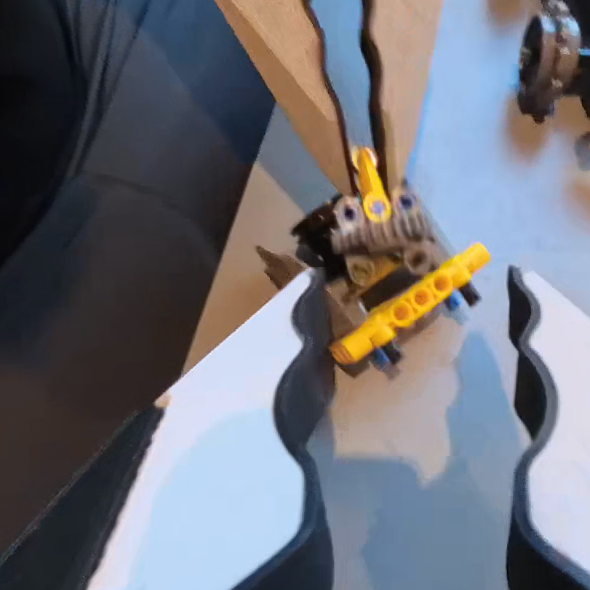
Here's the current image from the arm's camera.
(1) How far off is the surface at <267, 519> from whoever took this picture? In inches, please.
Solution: 2.9 in
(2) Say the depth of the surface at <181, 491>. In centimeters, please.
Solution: 8.1 cm
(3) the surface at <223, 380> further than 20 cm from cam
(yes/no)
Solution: No
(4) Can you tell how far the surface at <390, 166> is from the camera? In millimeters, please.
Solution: 169 mm
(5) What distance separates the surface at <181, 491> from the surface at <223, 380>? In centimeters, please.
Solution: 2.4 cm
